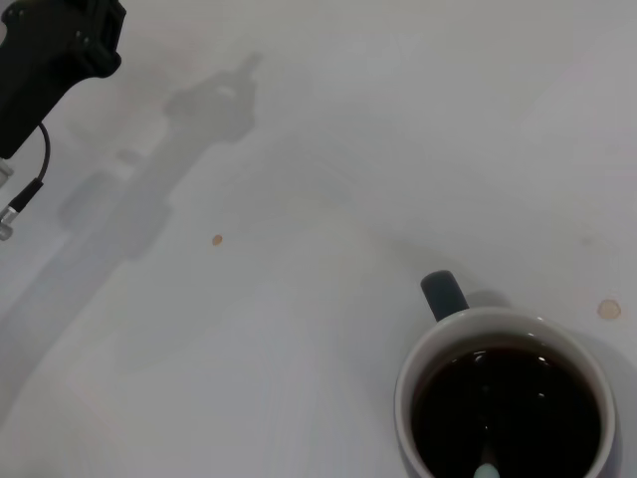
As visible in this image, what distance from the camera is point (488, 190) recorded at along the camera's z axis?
1.203 feet

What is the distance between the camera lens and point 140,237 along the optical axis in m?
0.436

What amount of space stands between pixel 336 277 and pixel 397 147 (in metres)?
0.101

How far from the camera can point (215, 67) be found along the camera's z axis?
506 millimetres

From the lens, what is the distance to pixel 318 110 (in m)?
0.444

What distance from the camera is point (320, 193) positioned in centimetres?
40.6

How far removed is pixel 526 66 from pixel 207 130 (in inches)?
9.32

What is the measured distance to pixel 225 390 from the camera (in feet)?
1.161

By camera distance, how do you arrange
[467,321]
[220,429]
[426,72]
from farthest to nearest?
[426,72], [220,429], [467,321]

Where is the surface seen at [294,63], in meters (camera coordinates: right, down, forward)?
(-0.025, -0.141, 0.479)

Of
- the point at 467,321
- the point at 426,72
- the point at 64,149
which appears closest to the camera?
the point at 467,321

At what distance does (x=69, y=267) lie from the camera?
0.443m

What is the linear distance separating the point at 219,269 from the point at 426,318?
14.3cm

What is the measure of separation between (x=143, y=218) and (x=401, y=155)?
19.3 cm

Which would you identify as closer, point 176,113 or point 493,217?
point 493,217

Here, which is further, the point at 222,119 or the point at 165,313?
the point at 222,119

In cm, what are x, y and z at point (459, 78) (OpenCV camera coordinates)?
(9.2, -11.2, 41.8)

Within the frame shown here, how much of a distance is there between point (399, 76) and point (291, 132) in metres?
0.088

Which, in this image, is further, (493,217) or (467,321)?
(493,217)

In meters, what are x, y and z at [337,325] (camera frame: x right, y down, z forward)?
(0.007, 0.049, 0.353)

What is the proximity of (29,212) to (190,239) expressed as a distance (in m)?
0.159

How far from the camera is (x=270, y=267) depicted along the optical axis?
38.8 centimetres

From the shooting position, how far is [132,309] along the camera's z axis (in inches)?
15.95
